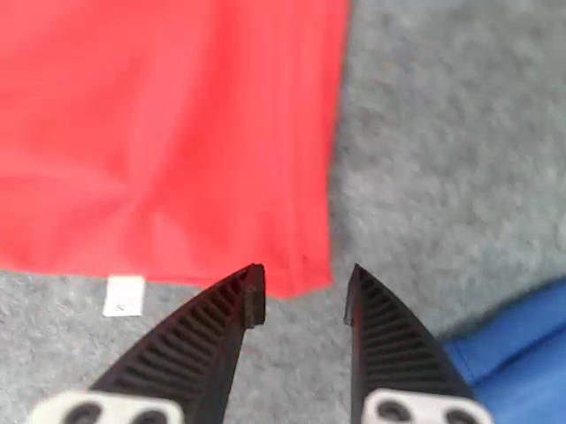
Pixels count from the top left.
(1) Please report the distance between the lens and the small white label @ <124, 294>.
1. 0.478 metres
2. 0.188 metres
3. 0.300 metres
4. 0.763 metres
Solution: 2
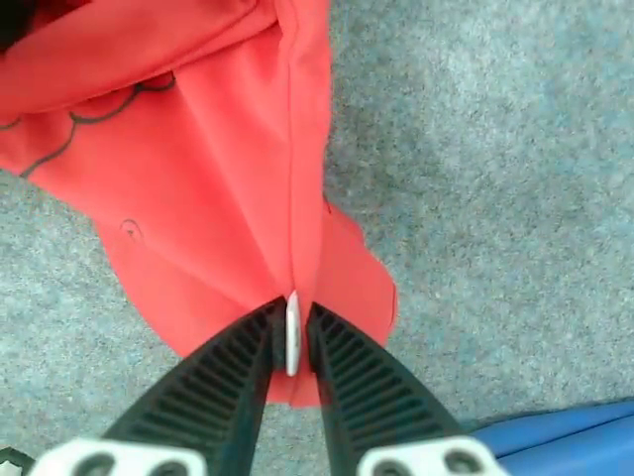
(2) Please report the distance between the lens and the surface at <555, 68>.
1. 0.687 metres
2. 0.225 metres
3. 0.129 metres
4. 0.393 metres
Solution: 2
